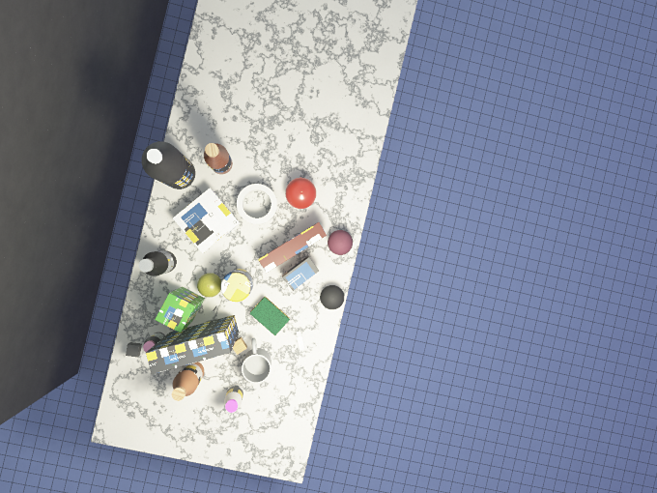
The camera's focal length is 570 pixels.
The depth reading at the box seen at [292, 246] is 147 cm.
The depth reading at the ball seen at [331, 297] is 150 cm.
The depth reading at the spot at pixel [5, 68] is 112 cm.
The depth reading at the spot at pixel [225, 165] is 143 cm.
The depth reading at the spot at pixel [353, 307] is 219 cm.
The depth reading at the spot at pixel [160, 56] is 212 cm.
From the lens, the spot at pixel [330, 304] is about 151 cm away.
